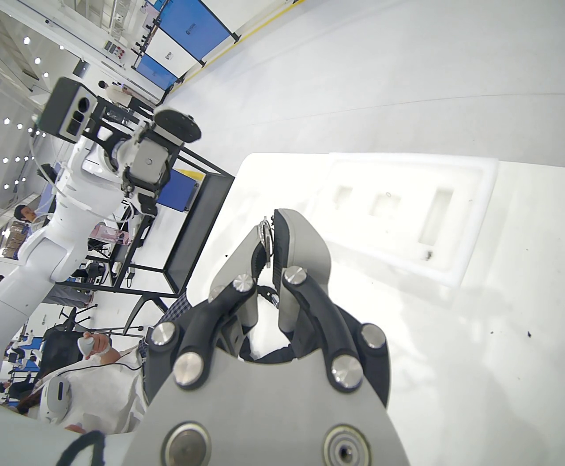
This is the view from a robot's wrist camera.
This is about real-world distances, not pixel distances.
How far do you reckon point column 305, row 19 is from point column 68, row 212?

110.3 inches

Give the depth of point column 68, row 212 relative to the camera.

15.5 inches

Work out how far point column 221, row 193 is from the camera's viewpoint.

49.2 inches

